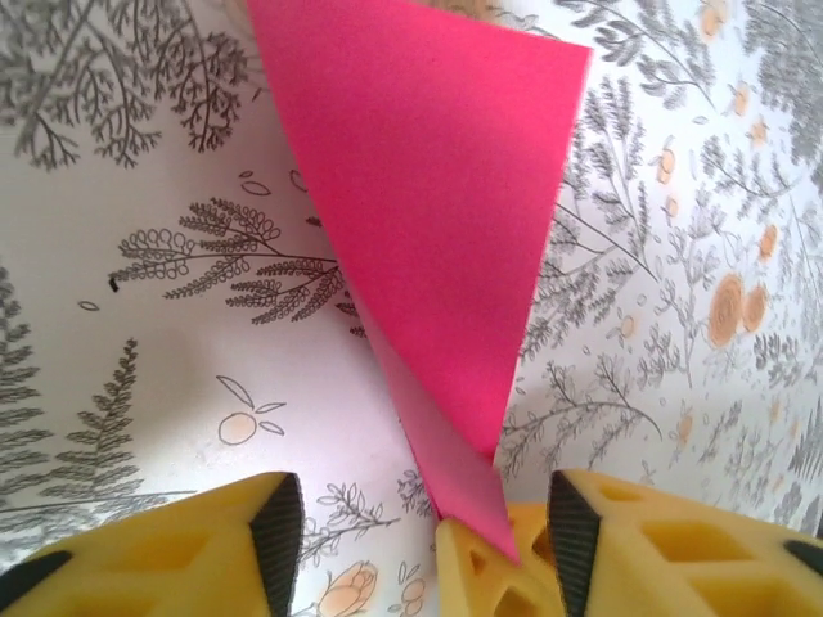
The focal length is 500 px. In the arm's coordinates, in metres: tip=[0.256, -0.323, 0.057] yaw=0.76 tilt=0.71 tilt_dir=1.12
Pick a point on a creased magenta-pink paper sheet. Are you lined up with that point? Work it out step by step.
Creased magenta-pink paper sheet: pixel (427, 118)
Spot straight below the gripper: (317, 417)
Gap right in the picture ≈ 0.026 m
Gap up in the picture ≈ 0.071 m
Picture right, in the arm's axes = (cos(yaw), sin(yaw)) = (cos(0.76), sin(0.76)) = (0.725, 0.689)
Picture up, in the arm's axes = (-sin(yaw), cos(yaw)) = (-0.689, 0.725)
Move = gap right × picture right + gap up × picture up = 0.026 × (0.725, 0.689) + 0.071 × (-0.689, 0.725) = (-0.030, 0.069) m
Goal = tip + move = (0.256, -0.323) + (-0.030, 0.069) = (0.226, -0.254) m
Length of the move = √((-0.030)² + 0.069²) = 0.075 m
Lined up (within 0.02 m)? 0.075 ≥ 0.02, so no
